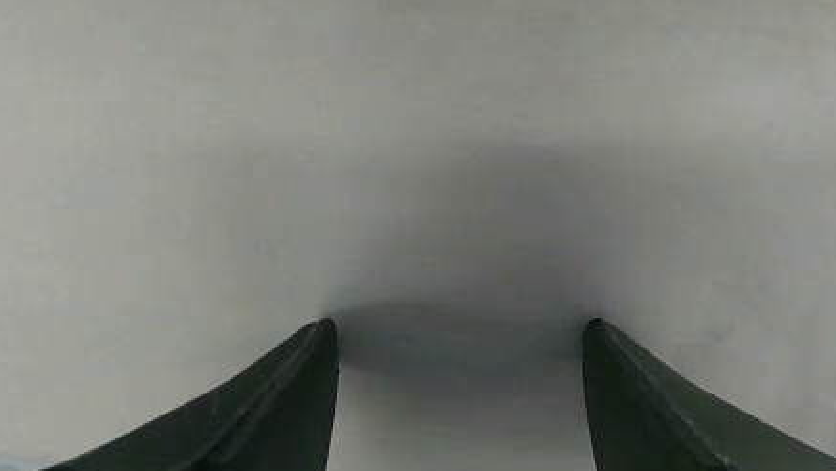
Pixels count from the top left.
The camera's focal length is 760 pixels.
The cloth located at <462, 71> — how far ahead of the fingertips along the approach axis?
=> 1.0 inches
